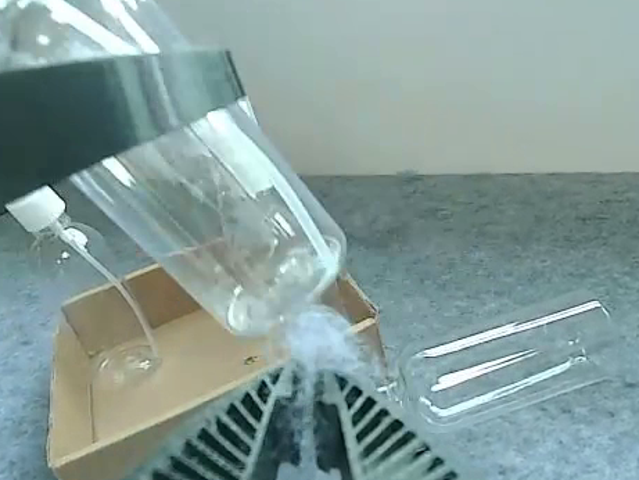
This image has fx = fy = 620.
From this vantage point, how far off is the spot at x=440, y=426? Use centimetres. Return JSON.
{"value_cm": 27.7}
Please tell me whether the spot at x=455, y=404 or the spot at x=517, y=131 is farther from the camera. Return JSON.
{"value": "spot at x=517, y=131"}
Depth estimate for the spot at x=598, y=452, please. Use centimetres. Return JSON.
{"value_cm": 24.3}
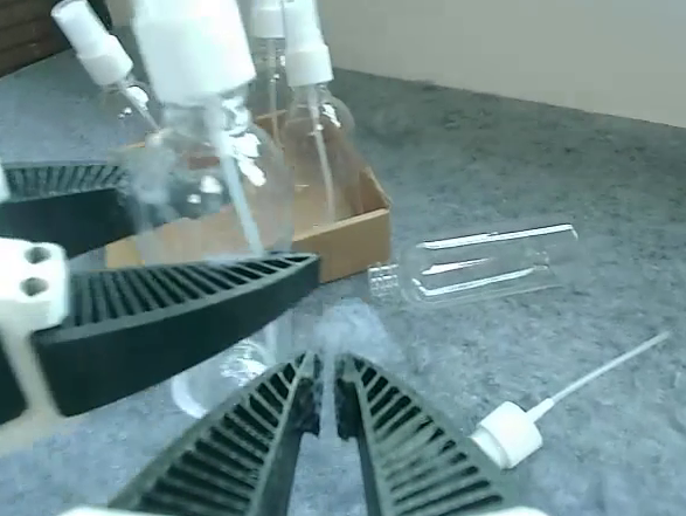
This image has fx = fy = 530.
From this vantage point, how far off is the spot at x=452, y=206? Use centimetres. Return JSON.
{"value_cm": 35.8}
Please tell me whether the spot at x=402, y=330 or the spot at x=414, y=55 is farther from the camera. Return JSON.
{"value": "spot at x=414, y=55"}
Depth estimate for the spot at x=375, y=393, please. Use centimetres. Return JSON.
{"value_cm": 11.3}
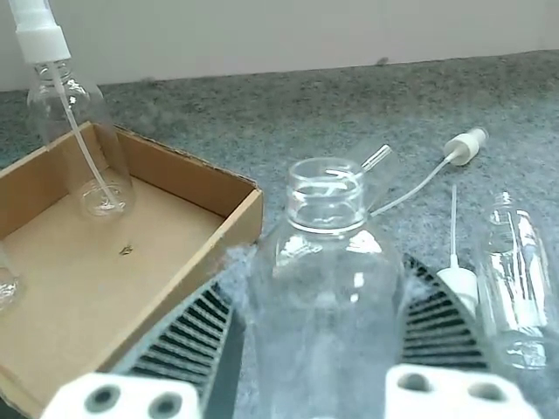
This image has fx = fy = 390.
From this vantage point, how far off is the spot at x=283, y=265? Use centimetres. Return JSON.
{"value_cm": 11.3}
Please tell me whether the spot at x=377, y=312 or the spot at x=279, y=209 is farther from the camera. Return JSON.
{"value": "spot at x=279, y=209"}
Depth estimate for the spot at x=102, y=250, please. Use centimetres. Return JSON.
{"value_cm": 25.6}
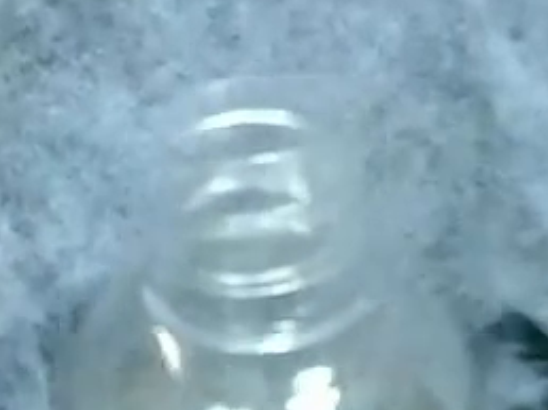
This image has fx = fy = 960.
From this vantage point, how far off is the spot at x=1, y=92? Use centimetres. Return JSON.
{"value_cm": 9.7}
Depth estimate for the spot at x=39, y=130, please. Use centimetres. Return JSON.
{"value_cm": 10.0}
